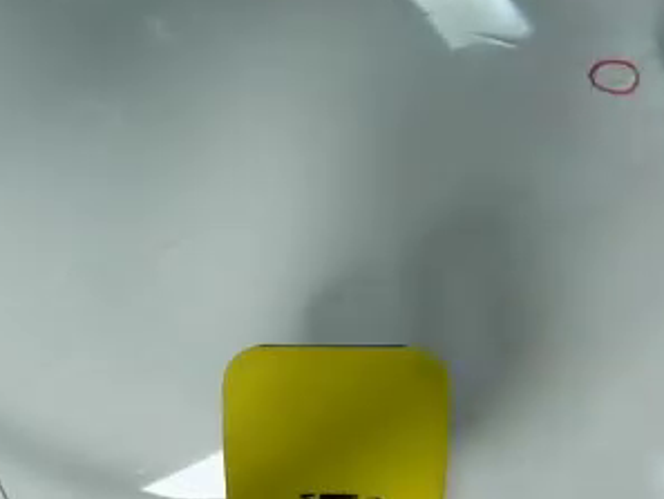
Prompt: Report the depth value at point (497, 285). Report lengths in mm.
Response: 173 mm

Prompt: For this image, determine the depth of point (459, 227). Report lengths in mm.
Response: 177 mm

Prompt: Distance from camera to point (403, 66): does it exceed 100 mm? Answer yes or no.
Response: yes

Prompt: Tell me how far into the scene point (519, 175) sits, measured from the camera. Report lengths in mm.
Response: 183 mm

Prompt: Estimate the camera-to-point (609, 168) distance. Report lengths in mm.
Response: 187 mm

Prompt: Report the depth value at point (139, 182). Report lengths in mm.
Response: 177 mm

